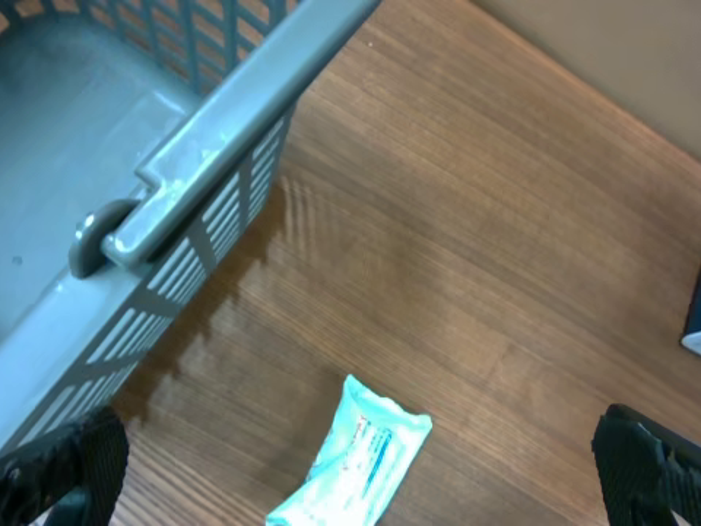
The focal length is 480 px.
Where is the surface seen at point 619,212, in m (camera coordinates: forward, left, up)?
(0.460, -0.267, 0.050)

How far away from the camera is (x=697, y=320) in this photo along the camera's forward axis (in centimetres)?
42.7

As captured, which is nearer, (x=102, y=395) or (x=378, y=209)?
(x=102, y=395)

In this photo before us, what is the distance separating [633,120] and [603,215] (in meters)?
0.117

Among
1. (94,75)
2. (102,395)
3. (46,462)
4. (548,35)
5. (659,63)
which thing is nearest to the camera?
(46,462)

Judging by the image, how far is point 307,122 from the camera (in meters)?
0.428

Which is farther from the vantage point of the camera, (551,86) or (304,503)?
(551,86)

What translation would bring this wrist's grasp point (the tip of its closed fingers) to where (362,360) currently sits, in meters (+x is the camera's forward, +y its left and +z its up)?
(0.297, -0.009, -0.046)

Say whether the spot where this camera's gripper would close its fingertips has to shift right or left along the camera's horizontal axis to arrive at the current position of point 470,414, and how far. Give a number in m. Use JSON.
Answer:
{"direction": "right", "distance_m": 0.101}

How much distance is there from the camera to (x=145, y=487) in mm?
349

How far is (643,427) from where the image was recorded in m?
0.078

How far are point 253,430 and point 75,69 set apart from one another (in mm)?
314

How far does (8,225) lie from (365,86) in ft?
1.023

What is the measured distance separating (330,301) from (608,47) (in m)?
0.359

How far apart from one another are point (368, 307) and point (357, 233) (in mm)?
65

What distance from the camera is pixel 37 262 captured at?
342mm

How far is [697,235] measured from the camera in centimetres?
46.9

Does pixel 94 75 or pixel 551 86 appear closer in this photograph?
pixel 94 75

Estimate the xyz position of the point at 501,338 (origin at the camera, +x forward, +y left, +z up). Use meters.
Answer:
(0.415, -0.134, -0.066)

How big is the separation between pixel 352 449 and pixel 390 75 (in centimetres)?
33.5

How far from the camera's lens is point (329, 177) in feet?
1.380

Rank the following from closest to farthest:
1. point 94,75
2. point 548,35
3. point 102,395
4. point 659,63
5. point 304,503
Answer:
point 102,395 → point 304,503 → point 94,75 → point 659,63 → point 548,35

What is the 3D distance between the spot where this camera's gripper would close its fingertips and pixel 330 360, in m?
0.297

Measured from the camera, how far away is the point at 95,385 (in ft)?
0.797

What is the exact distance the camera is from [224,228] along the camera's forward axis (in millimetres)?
282

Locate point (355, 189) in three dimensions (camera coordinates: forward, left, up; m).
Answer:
(0.422, -0.005, 0.065)

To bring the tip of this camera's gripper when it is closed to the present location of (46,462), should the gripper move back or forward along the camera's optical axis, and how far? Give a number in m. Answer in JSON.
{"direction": "back", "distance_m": 0.021}
